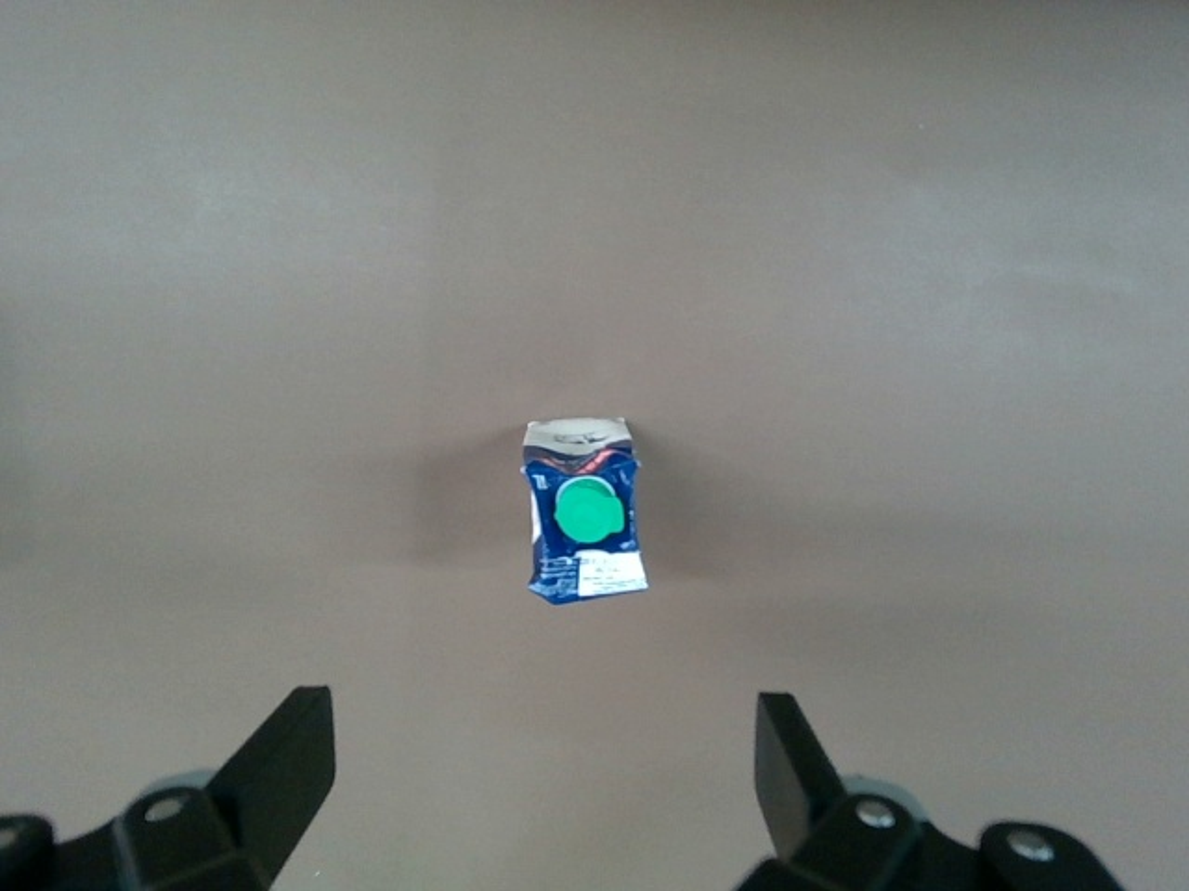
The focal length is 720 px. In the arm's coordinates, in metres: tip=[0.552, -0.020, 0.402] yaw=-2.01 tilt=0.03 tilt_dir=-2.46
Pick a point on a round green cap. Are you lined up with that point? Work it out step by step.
Round green cap: pixel (587, 511)
Spot straight below the gripper: (562, 508)
Gap right in the picture: about 0.014 m
Gap up in the picture: about -0.001 m
Picture right, in the arm's axes = (cos(yaw), sin(yaw)) = (cos(-2.01), sin(-2.01)) = (-0.425, -0.905)
Picture up, in the arm's axes = (-sin(yaw), cos(yaw)) = (0.905, -0.425)
Move = gap right * picture right + gap up * picture up = 0.014 * (-0.425, -0.905) + (-0.001) * (0.905, -0.425) = (-0.007, -0.012) m
Target = tip + move = (0.552, -0.020) + (-0.007, -0.012) = (0.545, -0.032) m
Length of the move = sqrt((-0.007)^2 + (-0.012)^2) = 0.014 m
Lined up (within 0.02 m)? 0.014 < 0.02, so yes
